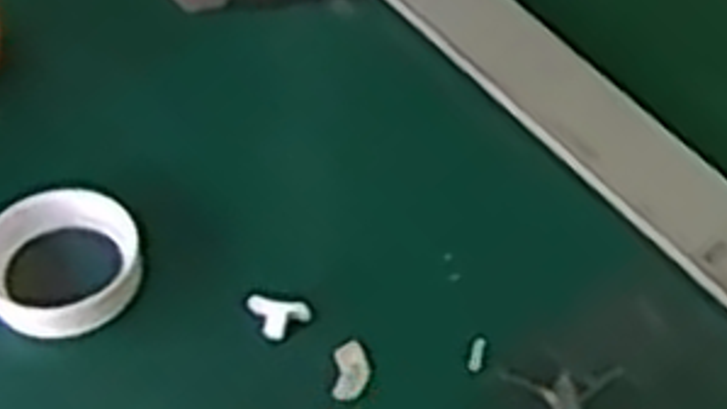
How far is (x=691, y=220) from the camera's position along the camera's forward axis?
0.596m

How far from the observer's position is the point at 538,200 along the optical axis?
59.4 centimetres

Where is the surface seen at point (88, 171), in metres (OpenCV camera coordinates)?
(-0.099, -0.012, 0.609)

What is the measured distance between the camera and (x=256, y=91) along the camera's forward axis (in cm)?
64.5

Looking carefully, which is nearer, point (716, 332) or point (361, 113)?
point (716, 332)

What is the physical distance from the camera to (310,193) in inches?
23.89

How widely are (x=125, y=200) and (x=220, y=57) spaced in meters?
0.085

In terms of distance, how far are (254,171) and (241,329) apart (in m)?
0.070

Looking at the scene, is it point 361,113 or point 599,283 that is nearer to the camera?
point 599,283

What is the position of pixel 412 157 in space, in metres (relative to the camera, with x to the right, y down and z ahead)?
(0.018, -0.017, 0.612)

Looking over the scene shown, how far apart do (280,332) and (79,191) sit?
0.303 ft

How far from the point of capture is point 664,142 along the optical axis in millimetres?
627

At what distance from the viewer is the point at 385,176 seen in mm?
609

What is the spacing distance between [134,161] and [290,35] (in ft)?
0.301

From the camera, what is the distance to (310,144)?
24.54 inches

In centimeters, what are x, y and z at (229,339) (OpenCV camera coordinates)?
(-4.5, 4.5, 56.9)

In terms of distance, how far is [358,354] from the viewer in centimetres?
56.6

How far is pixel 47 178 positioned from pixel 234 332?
0.096 metres

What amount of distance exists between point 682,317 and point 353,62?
17.4cm

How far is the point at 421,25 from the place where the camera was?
65.9 centimetres
